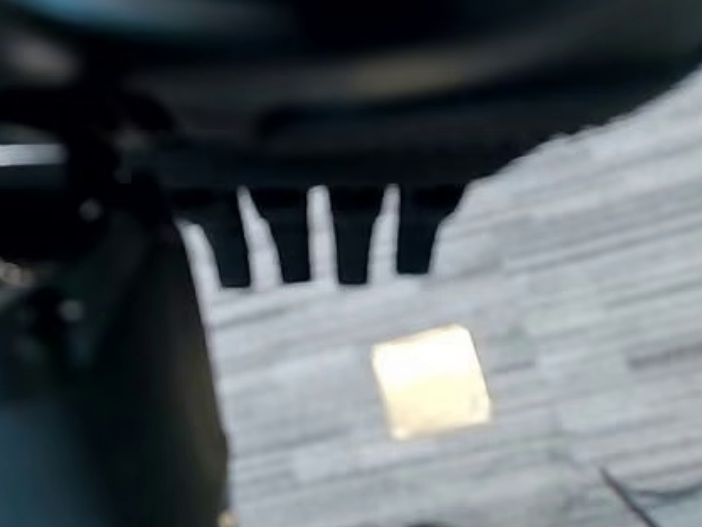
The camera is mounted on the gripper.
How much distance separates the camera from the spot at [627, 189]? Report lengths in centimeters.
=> Roughly 61.7 cm
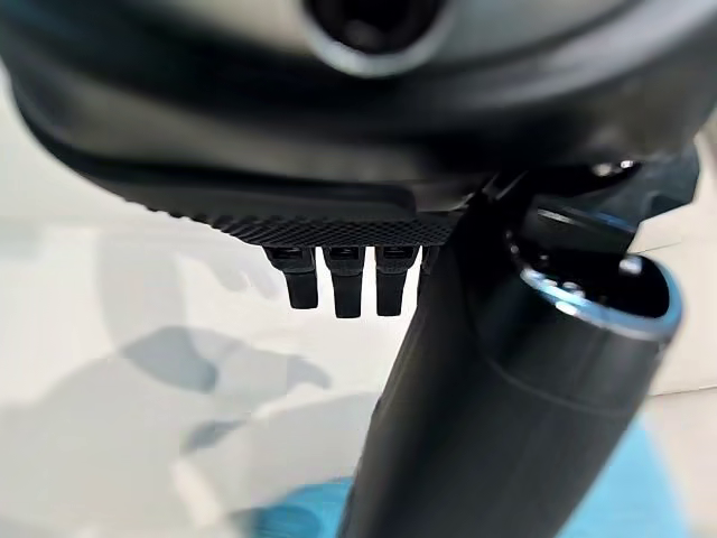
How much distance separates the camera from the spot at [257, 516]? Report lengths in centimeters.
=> Roughly 22.3 cm
